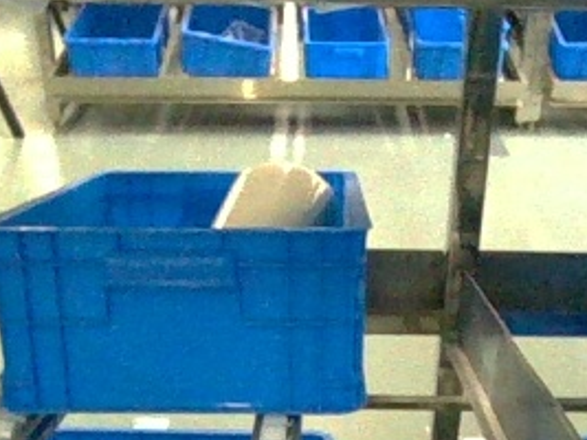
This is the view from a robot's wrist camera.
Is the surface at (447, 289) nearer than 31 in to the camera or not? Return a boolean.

false

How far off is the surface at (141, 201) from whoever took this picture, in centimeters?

110.0 cm

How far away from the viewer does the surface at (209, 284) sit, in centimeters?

73.0 cm

